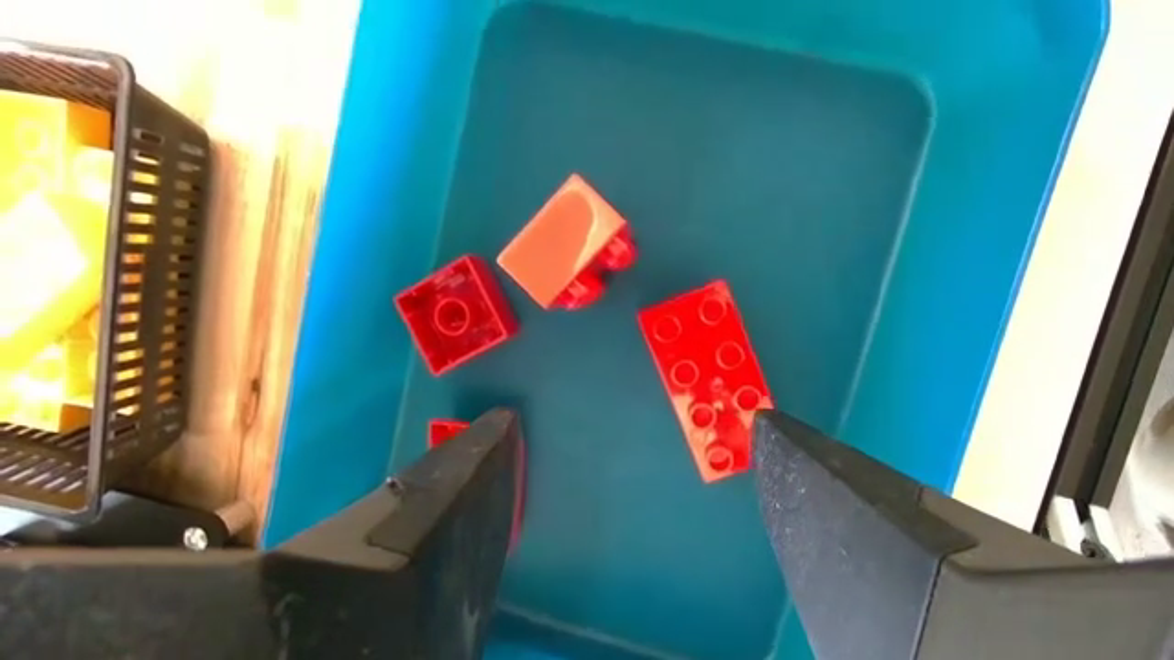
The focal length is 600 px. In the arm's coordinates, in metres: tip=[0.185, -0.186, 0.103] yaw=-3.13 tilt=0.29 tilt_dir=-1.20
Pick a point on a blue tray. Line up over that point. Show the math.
Blue tray: at (817, 140)
Going straight down, the gripper lands at: (651, 373)
Offset right in the image ≈ 0.058 m
Offset up in the image ≈ 0.081 m
Image right, in the arm's axes = (cos(yaw), sin(yaw)) = (cos(-3.13), sin(-3.13)) = (-1.000, -0.012)
Image up, in the arm's axes = (-sin(yaw), cos(yaw)) = (0.012, -1.000)
Move = offset right · image right + offset up · image up = 0.058 · (-1.000, -0.012) + 0.081 · (0.012, -1.000) = (-0.057, -0.082) m
Target = tip + move = (0.185, -0.186) + (-0.057, -0.082) = (0.128, -0.268) m
Distance to move = √((-0.057)² + (-0.082)²) = 0.100 m
Already lined up (within 0.02 m)? 0.100 ≥ 0.02, so no
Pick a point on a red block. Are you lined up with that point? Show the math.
Red block: at (690, 329)
Going straight down, the gripper lands at: (651, 373)
Offset right in the image ≈ 0.012 m
Offset up in the image ≈ 0.015 m
Image right, in the arm's axes = (cos(yaw), sin(yaw)) = (cos(-3.13), sin(-3.13)) = (-1.000, -0.012)
Image up, in the arm's axes = (-sin(yaw), cos(yaw)) = (0.012, -1.000)
Move = offset right · image right + offset up · image up = 0.012 · (-1.000, -0.012) + 0.015 · (0.012, -1.000) = (-0.012, -0.015) m
Target = tip + move = (0.185, -0.186) + (-0.012, -0.015) = (0.173, -0.201) m
Distance to move = √((-0.012)² + (-0.015)²) = 0.019 m
Lined up (within 0.02 m)? 0.019 < 0.02, so yes
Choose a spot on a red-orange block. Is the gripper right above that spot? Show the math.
Red-orange block: at (573, 244)
Going straight down, the gripper lands at: (651, 373)
Offset right in the image ≈ -0.021 m
Offset up in the image ≈ 0.039 m
Image right, in the arm's axes = (cos(yaw), sin(yaw)) = (cos(-3.13), sin(-3.13)) = (-1.000, -0.012)
Image up, in the arm's axes = (-sin(yaw), cos(yaw)) = (0.012, -1.000)
Move = offset right · image right + offset up · image up = -0.021 · (-1.000, -0.012) + 0.039 · (0.012, -1.000) = (0.021, -0.039) m
Target = tip + move = (0.185, -0.186) + (0.021, -0.039) = (0.206, -0.225) m
Distance to move = √(0.021² + (-0.039)²) = 0.044 m
Lined up (within 0.02 m)? 0.044 ≥ 0.02, so no
